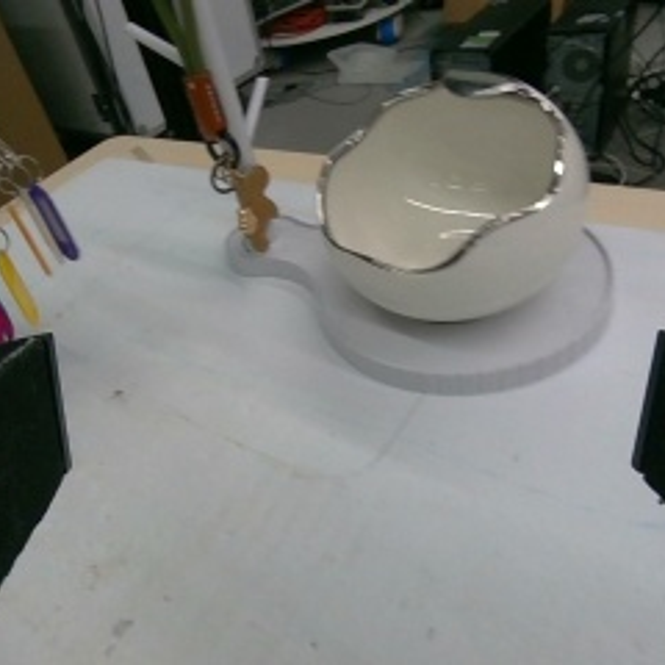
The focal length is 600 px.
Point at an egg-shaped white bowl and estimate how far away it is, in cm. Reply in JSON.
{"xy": [453, 209], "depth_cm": 36.1}
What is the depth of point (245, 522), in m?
0.278
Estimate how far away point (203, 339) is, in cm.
38.5
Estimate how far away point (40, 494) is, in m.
0.084
